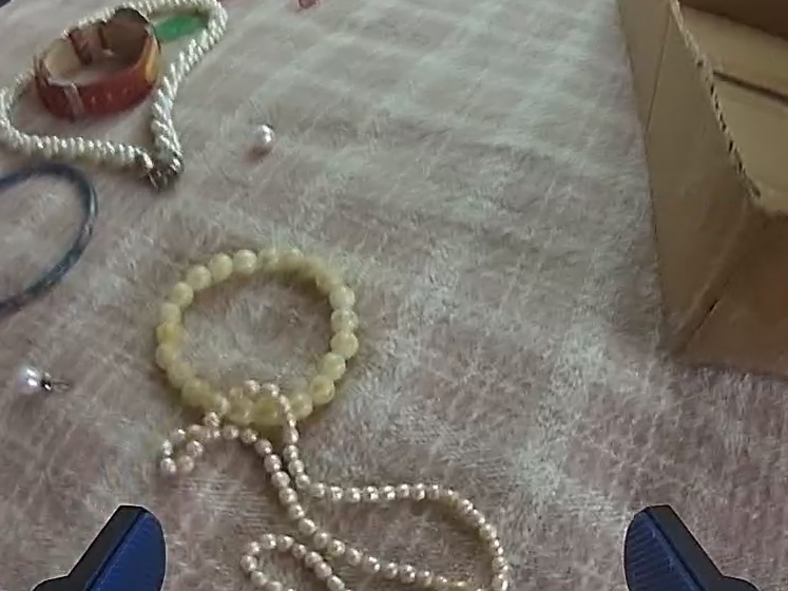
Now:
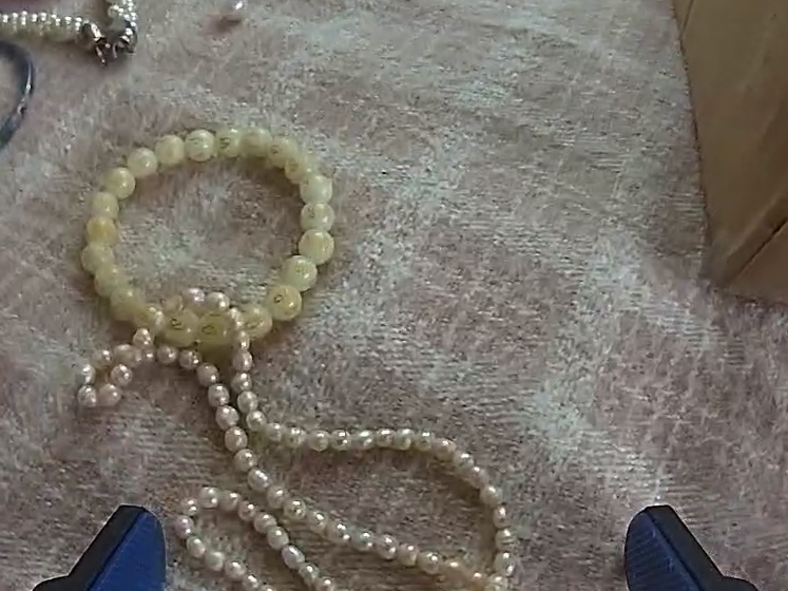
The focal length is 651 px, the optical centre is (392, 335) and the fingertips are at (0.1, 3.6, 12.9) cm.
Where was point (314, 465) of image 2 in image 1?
[350, 514]
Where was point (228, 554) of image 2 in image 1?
[284, 584]
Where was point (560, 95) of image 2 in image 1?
[539, 204]
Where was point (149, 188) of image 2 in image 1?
[205, 298]
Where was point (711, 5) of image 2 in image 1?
[664, 112]
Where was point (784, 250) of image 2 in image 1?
[721, 324]
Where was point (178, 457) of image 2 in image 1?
[242, 512]
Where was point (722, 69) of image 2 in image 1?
[671, 171]
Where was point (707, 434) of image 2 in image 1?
[664, 477]
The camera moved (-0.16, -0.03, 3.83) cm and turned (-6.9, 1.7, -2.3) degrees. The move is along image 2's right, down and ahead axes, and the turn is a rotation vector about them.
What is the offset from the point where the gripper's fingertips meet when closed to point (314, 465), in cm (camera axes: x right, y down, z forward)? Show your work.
Same point in image 1: (350, 514)
Lens distortion: too large to triangulate
Estimated depth ≈ 12.3 cm
Right of the camera = (x − centre x) × depth ÷ focal length = (314 − 392) × 12.3 ÷ 651 = -1.5 cm
Down from the camera = (y − centre y) × depth ÷ focal length = (465 − 335) × 12.3 ÷ 651 = 2.5 cm
Offset = (right, down, depth) − fingertips = (-1.5, 2.5, 12.3) − (0.1, 3.6, 12.9) = (-1.6, -1.1, -0.6) cm
Would the fingertips close on that exact spot? maybe
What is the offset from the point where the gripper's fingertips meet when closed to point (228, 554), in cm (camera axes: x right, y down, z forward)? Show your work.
Same point in image 1: (284, 584)
Lens distortion: noticeable, but triangulation still works here
With the camera's turn undone = (284, 584) rotated by (6.9, -1.7, 2.3) degrees = (260, 494)
Parallax in y = 494 − 554 = -60 px
Pixels from centre = 494 − 335 = 159 px
Depth = (focal length × move down − pixels from centre × move ahead) ÷ parallax = (651 × (-0.03) − 159 × 3.83) ÷ (-60) = (-19.53 − 608.97) ÷ (-60) = -628.5 ÷ (-60) = 10.5 cm
Right of the camera ≈ -2.8 cm
Down from the camera ≈ 3.8 cm
Offset = (right, down, depth) − fingertips = (-2.8, 3.8, 10.5) − (0.1, 3.6, 12.9) = (-2.9, 0.2, -2.4) cm
Would the fingertips close on that exact spot? maybe
